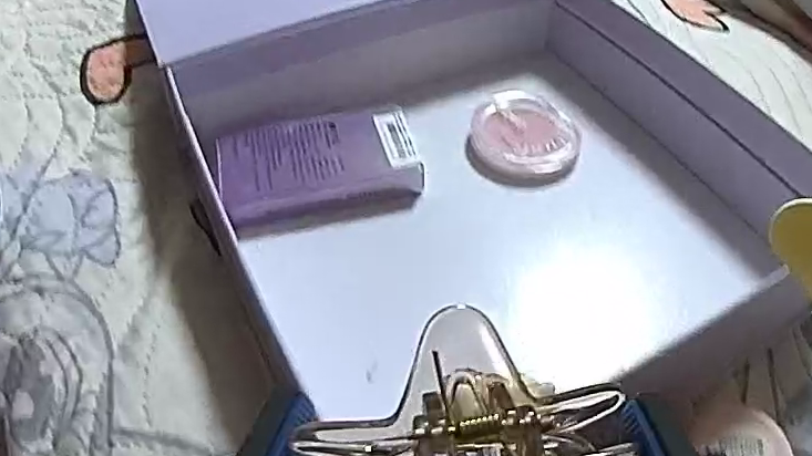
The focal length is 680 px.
1. Scanning the image left to right, which of the round pink compact or the purple packet at x=316, y=171 would the arm reach last?
A) the round pink compact
B) the purple packet
A)
2. Which direction, left or right from the camera's perspective, does the round pink compact travel if someone pushes it directly away from the purple packet at x=316, y=171?
A) left
B) right
B)
